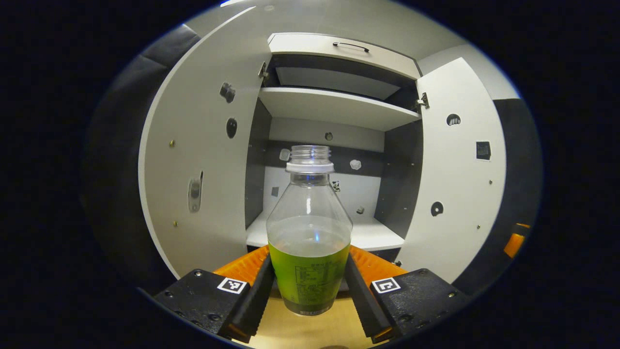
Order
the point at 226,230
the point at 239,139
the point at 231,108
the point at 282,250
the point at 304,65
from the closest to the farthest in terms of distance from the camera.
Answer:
the point at 282,250, the point at 231,108, the point at 226,230, the point at 239,139, the point at 304,65

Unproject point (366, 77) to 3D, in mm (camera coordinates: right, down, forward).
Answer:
(195, -386, 401)

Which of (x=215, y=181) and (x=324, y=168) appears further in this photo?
(x=215, y=181)

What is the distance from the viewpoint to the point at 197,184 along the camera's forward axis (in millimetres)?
161

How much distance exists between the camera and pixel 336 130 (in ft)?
1.97

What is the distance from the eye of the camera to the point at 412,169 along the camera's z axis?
0.40 meters

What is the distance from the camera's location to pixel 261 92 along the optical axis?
0.34 meters

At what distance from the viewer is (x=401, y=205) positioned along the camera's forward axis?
1.432 ft

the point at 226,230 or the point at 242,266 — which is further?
the point at 226,230

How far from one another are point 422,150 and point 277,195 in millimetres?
539

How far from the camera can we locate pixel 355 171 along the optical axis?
60.9cm

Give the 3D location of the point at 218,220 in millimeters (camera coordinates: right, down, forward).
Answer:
(-152, 83, 217)

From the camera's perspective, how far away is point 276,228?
98 mm

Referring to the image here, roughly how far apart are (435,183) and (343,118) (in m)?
0.40

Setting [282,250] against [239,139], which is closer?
[282,250]

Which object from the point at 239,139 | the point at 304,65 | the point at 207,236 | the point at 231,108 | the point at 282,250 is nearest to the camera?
the point at 282,250

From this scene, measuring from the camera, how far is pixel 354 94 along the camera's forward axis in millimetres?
582

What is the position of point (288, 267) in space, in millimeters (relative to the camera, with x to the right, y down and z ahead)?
(-15, 72, 91)

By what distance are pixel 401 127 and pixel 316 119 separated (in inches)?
13.07

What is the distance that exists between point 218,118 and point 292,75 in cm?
43.7

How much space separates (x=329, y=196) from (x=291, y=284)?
8.8 cm

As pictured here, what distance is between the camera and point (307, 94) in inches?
13.65

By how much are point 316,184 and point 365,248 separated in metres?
0.36
